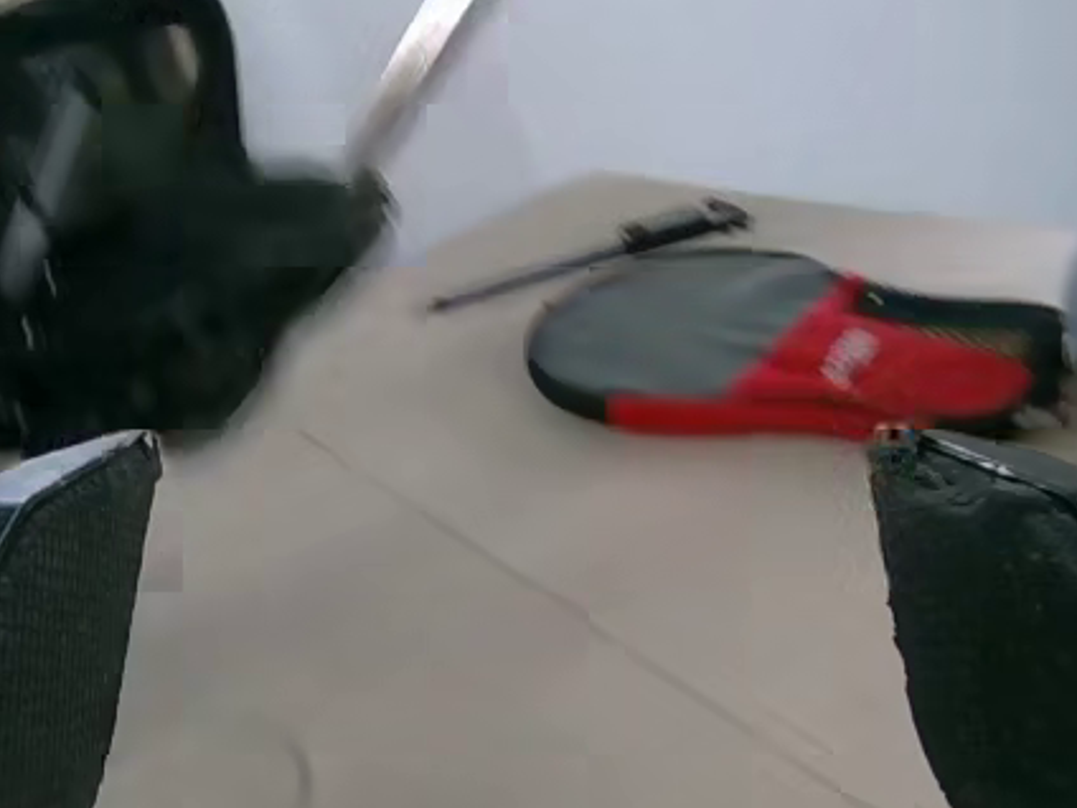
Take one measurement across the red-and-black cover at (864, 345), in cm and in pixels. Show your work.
Physical span ≈ 26.2 cm
Edge pixels: (529, 336), (1062, 351)
Apparent span = √((1062 - 529)² + (351 - 336)²) = 533 px
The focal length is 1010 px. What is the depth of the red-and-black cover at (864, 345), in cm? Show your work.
Depth = focal length · physical span / apparent span = 1010 · 26.2 / 533 = 49.6 cm
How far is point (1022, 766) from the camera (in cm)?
7.3
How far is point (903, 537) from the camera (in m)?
0.09
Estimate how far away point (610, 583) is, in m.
0.40
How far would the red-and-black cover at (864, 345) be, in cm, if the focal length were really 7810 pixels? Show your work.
Depth = focal length · physical span / apparent span = 7810 · 26.2 / 533 = 383.9 cm
